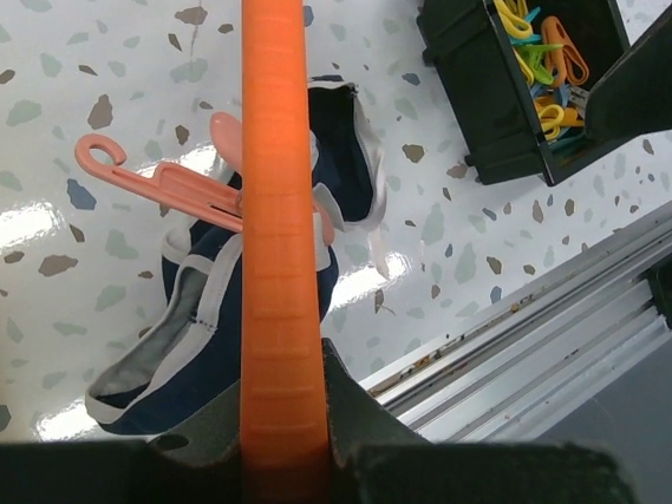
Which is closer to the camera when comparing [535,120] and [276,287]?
[276,287]

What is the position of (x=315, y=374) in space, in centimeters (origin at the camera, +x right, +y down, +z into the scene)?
(-0.3, 1.9, 7.2)

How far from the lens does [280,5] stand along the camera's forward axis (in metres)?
0.085

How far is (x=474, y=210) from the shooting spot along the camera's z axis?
0.389 meters

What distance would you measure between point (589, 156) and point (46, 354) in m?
0.382

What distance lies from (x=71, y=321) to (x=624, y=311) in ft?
1.574

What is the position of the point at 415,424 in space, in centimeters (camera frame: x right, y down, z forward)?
(6.3, 13.7, 36.2)

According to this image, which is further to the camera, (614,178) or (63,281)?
(614,178)

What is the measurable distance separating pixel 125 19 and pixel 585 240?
0.419 m

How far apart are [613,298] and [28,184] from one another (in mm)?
494

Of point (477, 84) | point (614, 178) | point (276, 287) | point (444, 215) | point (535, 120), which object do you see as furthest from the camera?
point (614, 178)

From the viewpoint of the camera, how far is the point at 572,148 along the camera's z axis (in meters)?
0.382

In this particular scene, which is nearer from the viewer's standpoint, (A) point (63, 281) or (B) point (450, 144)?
(A) point (63, 281)

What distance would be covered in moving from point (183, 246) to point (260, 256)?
243mm

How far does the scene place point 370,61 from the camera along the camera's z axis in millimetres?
355

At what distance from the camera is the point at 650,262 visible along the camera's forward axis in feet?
1.530

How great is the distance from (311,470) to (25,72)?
303 mm

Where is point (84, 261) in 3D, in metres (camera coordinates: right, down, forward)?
(-0.154, 0.006, 0.278)

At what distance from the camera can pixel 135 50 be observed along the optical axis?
0.292 meters

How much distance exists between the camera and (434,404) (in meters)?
0.369

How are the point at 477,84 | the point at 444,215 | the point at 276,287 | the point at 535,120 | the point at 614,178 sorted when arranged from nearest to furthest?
the point at 276,287, the point at 535,120, the point at 477,84, the point at 444,215, the point at 614,178

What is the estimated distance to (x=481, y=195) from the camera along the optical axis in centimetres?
39.2

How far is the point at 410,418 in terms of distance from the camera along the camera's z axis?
36.0cm
